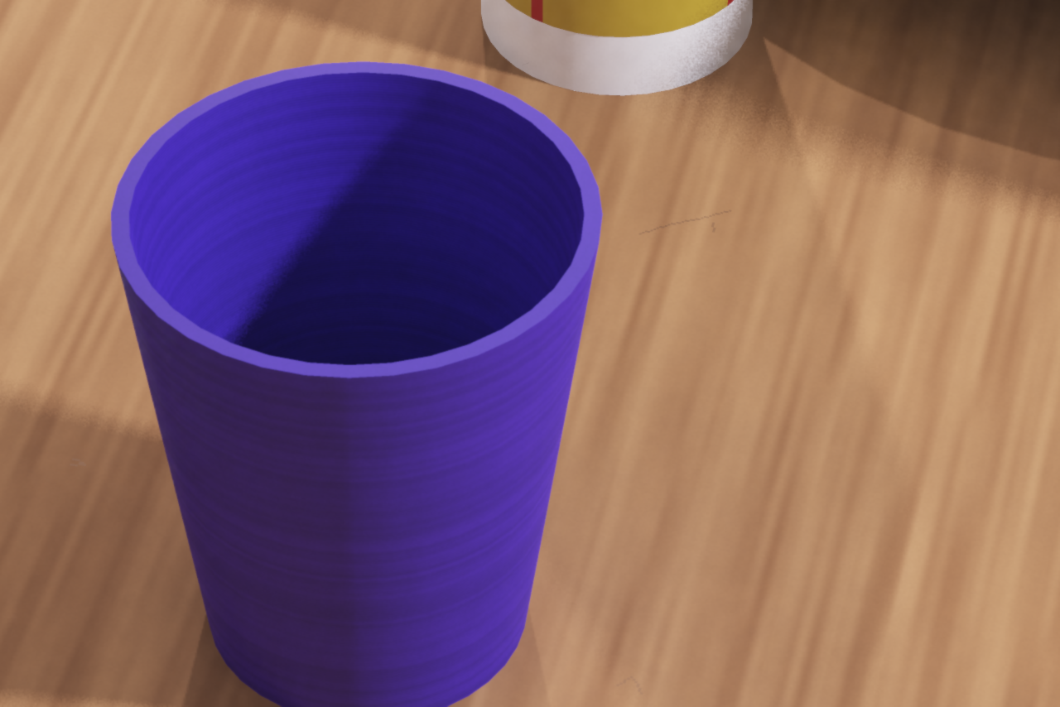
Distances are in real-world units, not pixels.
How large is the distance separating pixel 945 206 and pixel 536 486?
160 millimetres

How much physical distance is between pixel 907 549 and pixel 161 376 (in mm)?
154

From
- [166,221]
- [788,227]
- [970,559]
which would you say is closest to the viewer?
[166,221]

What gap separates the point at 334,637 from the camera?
2.548 ft

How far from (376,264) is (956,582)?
0.393ft

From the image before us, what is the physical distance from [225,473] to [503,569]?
55 mm

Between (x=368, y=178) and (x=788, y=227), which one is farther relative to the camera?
(x=788, y=227)

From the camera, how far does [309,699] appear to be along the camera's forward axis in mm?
792

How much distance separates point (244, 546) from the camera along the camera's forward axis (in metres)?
0.767

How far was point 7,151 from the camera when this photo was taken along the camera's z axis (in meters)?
0.912

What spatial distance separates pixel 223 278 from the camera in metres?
0.793

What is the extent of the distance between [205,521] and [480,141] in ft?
0.265

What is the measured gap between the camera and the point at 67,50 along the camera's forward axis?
937 millimetres

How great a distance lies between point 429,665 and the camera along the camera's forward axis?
30.94 inches

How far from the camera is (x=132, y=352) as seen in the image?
86.7 cm

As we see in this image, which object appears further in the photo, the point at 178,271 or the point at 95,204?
the point at 95,204

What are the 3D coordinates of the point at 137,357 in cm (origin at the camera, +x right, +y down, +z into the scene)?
(-7.5, 0.1, 86.6)

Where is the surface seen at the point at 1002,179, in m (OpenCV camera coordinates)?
(0.094, -0.035, 0.907)

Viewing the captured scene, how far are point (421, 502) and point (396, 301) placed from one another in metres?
0.067

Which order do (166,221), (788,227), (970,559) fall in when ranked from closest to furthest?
(166,221) < (970,559) < (788,227)

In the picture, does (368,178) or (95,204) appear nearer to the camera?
(368,178)

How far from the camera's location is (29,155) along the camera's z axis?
0.911m

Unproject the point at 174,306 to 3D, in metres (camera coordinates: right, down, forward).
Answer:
(-0.061, -0.008, 0.781)
